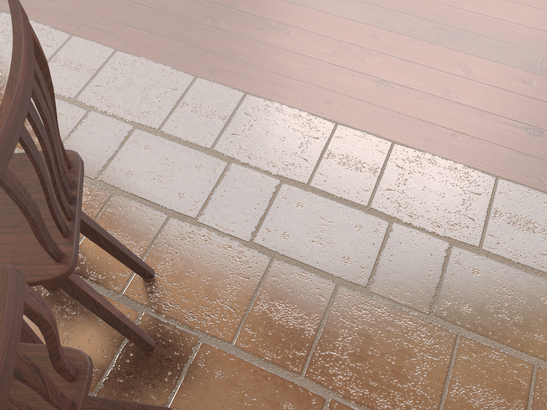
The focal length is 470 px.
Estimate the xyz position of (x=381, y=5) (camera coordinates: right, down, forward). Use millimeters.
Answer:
(662, -1225, 2900)

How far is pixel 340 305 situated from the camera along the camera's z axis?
1.97m

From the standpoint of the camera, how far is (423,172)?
90.2 inches

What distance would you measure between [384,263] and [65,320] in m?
1.35

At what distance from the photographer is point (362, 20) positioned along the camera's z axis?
9.30 ft

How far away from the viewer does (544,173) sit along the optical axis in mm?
2293

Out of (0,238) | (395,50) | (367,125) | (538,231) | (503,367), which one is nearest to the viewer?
(0,238)

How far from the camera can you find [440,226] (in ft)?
7.05

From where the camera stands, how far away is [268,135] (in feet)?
7.88

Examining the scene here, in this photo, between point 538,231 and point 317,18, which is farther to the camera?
point 317,18

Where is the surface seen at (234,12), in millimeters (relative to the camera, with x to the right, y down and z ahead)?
(-234, -1168, 2866)

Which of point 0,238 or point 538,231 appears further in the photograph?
point 538,231

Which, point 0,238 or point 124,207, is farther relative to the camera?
point 124,207

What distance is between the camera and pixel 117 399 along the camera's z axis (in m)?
1.79

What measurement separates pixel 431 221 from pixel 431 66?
99 cm

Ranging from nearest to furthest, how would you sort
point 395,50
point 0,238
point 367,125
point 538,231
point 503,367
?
point 0,238
point 503,367
point 538,231
point 367,125
point 395,50

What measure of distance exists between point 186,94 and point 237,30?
22.2 inches

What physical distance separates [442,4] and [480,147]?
1.08m

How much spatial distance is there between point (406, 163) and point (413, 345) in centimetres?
89

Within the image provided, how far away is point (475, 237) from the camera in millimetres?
2122

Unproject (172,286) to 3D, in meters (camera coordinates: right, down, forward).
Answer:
(-0.43, 0.34, 2.01)

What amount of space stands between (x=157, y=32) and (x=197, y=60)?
34 cm

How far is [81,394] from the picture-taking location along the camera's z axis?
99 cm
